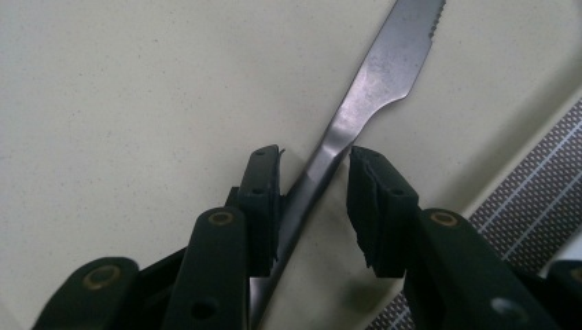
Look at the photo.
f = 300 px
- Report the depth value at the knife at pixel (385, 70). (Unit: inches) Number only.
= 4.5
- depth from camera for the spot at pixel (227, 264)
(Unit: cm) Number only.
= 5.5
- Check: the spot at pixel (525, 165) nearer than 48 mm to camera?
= No.
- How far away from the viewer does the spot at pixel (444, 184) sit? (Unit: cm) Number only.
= 10.9
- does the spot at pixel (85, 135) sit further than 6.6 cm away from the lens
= Yes.
